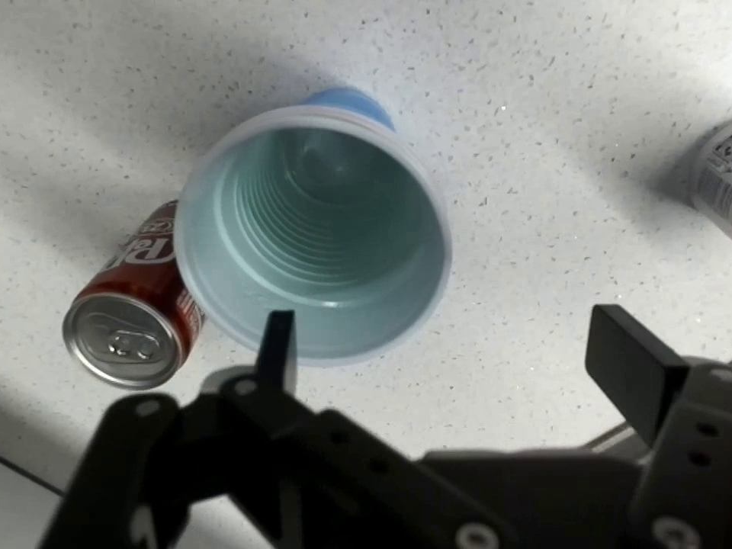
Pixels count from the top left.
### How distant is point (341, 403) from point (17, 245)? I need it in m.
roughly 0.241 meters

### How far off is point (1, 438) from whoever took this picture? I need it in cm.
roughly 44.4 centimeters

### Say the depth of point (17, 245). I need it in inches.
roughly 13.9 inches

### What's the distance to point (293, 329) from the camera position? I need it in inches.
roughly 5.7 inches

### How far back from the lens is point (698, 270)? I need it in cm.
roughly 32.9 centimeters

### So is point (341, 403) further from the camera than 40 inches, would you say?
no

